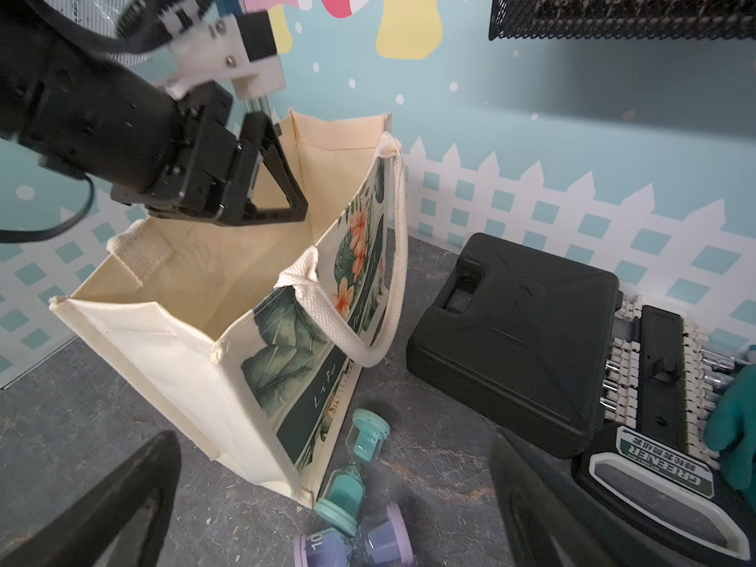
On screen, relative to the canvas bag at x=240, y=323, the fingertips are lower.
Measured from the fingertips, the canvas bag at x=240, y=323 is 9.4 centimeters away.
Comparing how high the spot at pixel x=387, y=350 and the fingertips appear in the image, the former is higher.
